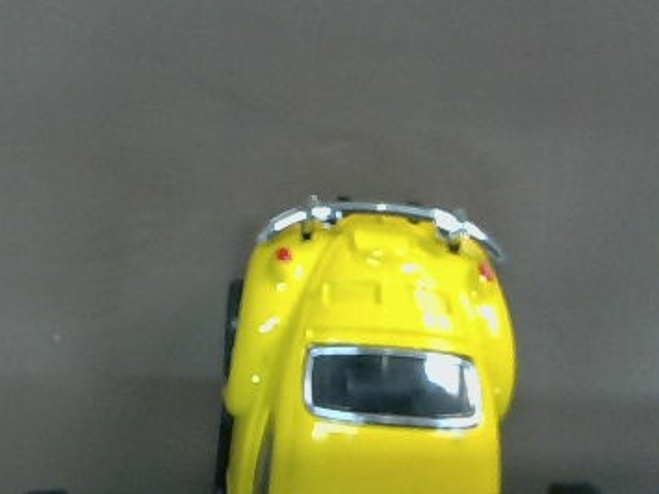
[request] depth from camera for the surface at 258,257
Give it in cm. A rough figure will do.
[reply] Looks like 14 cm.
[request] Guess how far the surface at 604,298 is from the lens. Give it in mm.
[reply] Close to 165 mm.
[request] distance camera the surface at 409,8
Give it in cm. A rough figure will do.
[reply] It's roughly 15 cm from the lens.
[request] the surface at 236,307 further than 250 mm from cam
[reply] No.
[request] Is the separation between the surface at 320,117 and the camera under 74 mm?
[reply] No.
